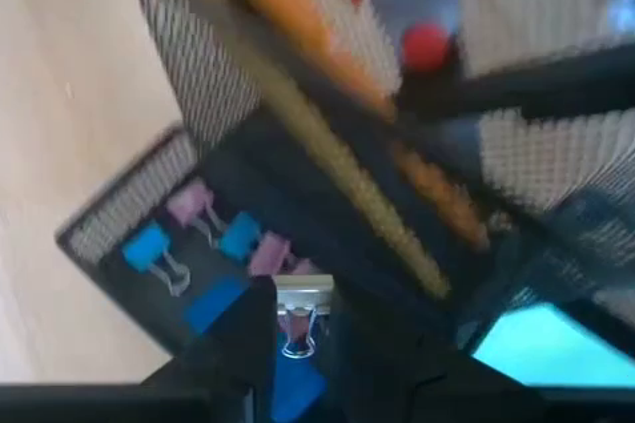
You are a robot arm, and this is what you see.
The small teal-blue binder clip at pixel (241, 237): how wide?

0.5 in, roughly.

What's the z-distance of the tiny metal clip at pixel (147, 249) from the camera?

The depth is 6.0 in.

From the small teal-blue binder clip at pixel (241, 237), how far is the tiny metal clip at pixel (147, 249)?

~1.3 in

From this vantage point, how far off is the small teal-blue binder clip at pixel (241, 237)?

The camera is 6.1 in from the small teal-blue binder clip at pixel (241, 237).

